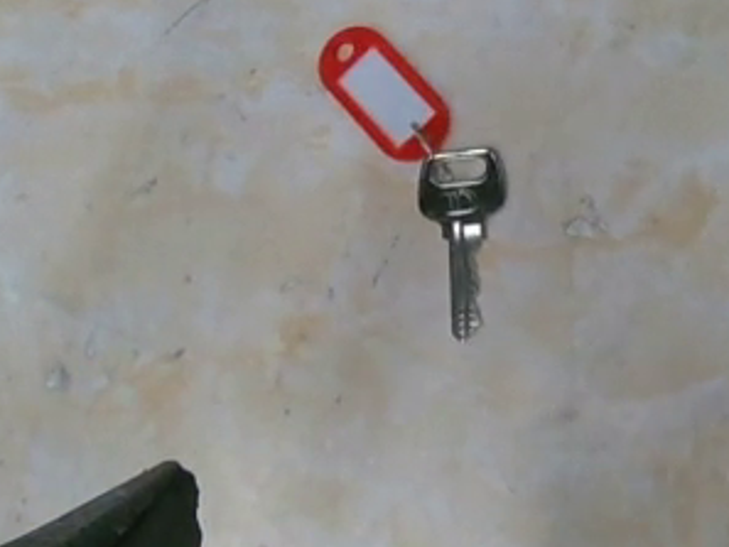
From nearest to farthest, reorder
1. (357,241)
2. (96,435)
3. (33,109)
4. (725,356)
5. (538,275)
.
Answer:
(725,356) < (538,275) < (357,241) < (96,435) < (33,109)

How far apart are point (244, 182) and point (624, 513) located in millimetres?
148

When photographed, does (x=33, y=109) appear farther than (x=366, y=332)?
Yes

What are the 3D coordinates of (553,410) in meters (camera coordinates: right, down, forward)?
(0.049, 0.036, 0.246)

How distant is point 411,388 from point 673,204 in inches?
3.39

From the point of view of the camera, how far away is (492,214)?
0.263m

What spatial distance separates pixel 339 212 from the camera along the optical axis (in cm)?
28.3

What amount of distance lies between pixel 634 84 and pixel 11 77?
0.208 m

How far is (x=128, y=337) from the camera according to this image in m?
0.307

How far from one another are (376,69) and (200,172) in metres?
0.064

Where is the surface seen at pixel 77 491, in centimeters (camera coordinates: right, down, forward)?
(-8.7, 6.7, 30.6)

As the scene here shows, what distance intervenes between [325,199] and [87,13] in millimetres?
111

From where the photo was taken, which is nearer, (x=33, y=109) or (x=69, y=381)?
(x=69, y=381)

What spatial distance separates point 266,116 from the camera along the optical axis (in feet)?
0.981

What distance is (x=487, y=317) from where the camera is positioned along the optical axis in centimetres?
25.9

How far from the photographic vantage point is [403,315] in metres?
0.269

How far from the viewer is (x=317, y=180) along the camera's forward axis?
288 millimetres

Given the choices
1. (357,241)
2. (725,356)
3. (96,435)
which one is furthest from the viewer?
(96,435)

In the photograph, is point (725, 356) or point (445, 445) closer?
point (725, 356)

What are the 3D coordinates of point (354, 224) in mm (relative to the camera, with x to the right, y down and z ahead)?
(-2, -14, 280)

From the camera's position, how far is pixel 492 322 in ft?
0.845

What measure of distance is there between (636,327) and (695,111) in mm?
58

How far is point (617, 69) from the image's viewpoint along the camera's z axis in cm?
25.5
